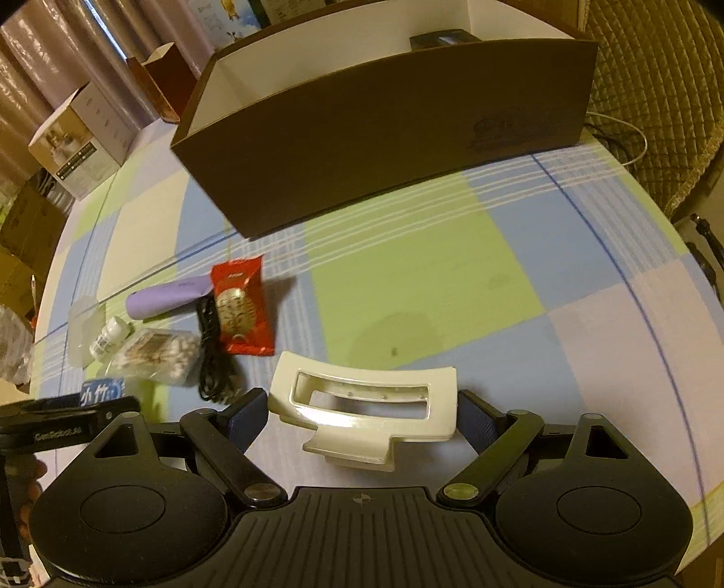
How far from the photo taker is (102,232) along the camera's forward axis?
1.307ft

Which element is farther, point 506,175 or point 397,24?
point 397,24

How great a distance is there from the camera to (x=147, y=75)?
14.21 inches

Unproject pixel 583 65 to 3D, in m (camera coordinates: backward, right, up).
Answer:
(-0.171, 0.179, 0.200)

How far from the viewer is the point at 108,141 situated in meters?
0.445

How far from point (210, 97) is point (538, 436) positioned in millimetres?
380

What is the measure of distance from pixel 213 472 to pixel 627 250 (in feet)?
0.948

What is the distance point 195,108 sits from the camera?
0.235 meters

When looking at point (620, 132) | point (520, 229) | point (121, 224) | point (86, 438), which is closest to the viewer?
point (86, 438)

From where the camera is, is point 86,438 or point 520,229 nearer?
point 86,438

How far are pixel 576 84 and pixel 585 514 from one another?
0.304 meters

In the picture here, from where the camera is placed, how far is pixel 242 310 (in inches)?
9.03

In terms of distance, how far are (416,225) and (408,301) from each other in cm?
6.7

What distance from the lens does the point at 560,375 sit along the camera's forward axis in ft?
0.597

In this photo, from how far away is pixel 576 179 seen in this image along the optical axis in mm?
240

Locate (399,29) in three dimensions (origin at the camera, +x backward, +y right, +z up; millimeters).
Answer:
(-320, 50, 367)

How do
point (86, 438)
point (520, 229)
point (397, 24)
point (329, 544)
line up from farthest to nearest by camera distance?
1. point (397, 24)
2. point (520, 229)
3. point (86, 438)
4. point (329, 544)

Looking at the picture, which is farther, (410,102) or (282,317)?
(282,317)

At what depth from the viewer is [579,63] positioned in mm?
170

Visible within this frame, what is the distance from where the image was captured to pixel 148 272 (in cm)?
32.3

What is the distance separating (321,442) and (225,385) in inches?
4.86

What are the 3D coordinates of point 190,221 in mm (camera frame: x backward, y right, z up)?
(-337, -192, 104)
